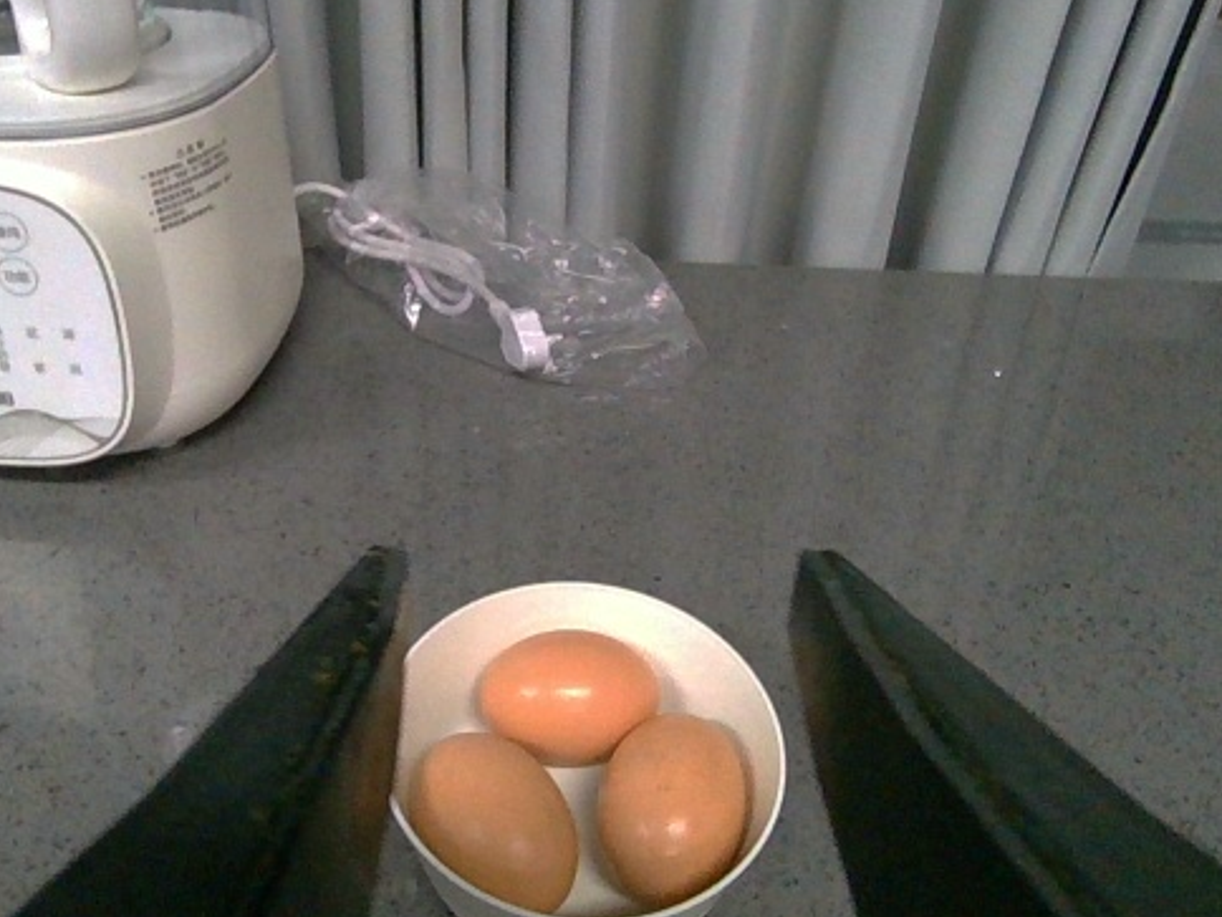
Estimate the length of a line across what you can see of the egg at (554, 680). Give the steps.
Physical size ~ 4.4 cm
Opposite edges: (517, 643), (617, 743)
Size in the image = sqrt((617 - 517)**2 + (743 - 643)**2) = 141 px
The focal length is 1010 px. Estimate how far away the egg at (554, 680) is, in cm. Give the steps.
Distance from the camera = focal length * physical size / size in the image = 1010 * 4.4 / 141 = 31.5 cm
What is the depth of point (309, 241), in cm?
65.7
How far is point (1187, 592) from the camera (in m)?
0.411
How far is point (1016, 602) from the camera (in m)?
0.405
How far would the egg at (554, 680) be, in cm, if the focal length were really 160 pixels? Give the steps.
Distance from the camera = focal length * physical size / size in the image = 160 * 4.4 / 141 = 5.0 cm
